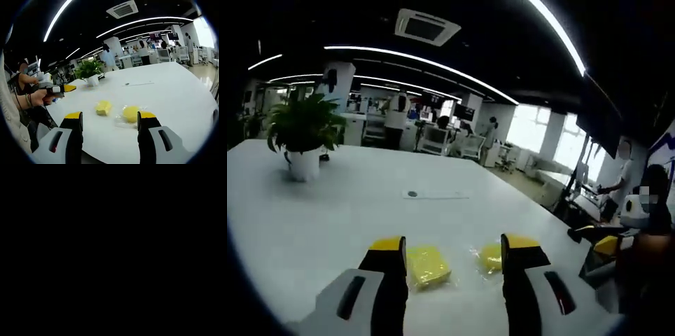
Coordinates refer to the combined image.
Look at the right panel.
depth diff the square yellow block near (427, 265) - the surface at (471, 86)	-5.1m
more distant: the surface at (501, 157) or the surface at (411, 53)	the surface at (501, 157)
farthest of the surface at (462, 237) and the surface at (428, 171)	the surface at (428, 171)
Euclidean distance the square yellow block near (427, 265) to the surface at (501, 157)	4.8m
